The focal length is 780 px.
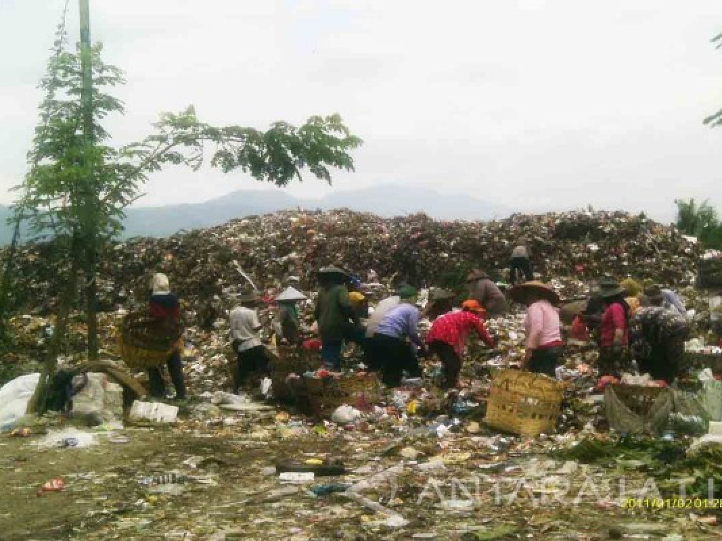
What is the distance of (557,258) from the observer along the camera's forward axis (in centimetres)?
1577

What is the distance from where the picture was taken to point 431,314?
9.32 meters

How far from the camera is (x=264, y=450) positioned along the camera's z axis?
680cm

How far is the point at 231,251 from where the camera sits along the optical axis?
16.9m

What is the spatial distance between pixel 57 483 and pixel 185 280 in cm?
1094

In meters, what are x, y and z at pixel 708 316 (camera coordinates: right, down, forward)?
(5.16, 0.69, 11.45)

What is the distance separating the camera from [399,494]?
519 centimetres

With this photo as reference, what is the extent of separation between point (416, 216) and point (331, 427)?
11.1m

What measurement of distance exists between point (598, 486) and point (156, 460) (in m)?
3.48

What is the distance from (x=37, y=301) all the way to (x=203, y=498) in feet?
43.7

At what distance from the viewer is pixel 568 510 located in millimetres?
4697

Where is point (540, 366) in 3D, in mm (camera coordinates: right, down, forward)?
(1789, 962, 7717)

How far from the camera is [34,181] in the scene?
775 cm

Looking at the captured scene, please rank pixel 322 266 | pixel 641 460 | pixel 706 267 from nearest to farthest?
1. pixel 641 460
2. pixel 706 267
3. pixel 322 266

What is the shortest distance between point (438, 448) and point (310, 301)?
8006mm

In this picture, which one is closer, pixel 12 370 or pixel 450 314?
pixel 450 314

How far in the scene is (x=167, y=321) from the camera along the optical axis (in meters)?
9.02

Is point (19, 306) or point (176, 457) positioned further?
point (19, 306)

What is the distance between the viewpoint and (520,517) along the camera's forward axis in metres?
4.62

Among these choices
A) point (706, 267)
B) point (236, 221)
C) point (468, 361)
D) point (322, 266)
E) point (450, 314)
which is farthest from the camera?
point (236, 221)

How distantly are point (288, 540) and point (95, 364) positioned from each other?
4.69 meters

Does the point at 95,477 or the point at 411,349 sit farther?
the point at 411,349

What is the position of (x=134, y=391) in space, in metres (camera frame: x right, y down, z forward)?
(-2.44, 1.30, 8.44)
